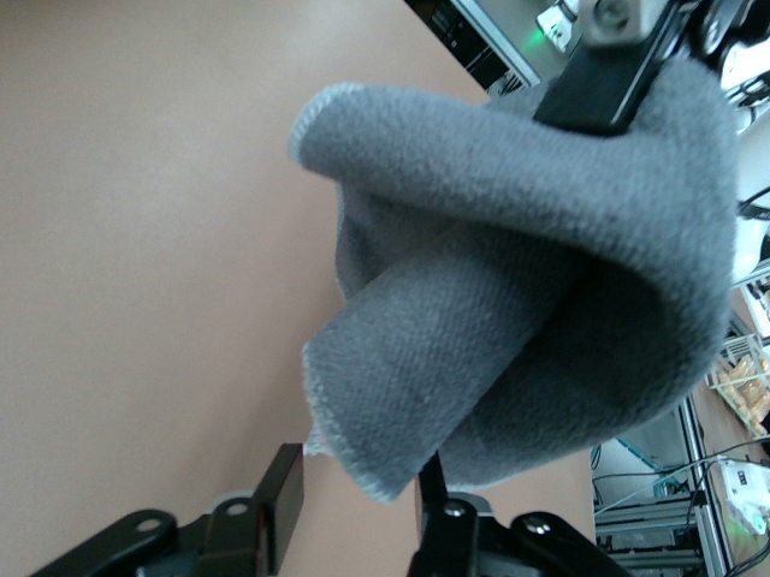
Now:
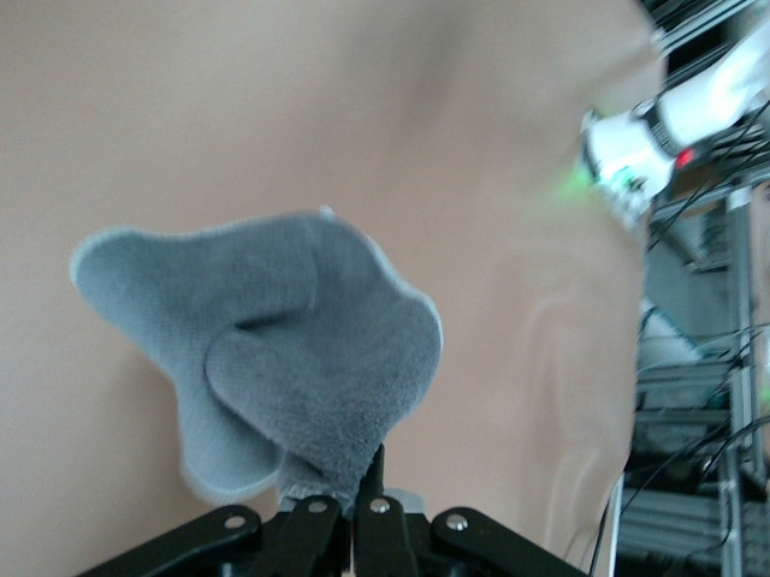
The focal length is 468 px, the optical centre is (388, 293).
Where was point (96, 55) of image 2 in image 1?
out of view
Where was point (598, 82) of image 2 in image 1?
hidden
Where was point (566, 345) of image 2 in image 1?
hidden
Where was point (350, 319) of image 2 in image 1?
moved
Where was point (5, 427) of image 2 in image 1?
out of view
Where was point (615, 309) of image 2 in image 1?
[563, 473]
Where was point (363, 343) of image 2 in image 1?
moved
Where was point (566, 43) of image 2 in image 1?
hidden
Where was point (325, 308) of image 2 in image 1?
moved
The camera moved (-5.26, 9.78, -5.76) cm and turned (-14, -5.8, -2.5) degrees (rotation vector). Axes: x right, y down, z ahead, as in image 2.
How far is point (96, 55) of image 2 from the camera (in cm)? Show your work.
In image 1: out of view, so can't triangulate
Estimated depth ~ 44.6 cm
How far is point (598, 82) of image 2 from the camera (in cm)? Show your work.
In image 1: hidden, so can't triangulate
Estimated depth ~ 106.7 cm
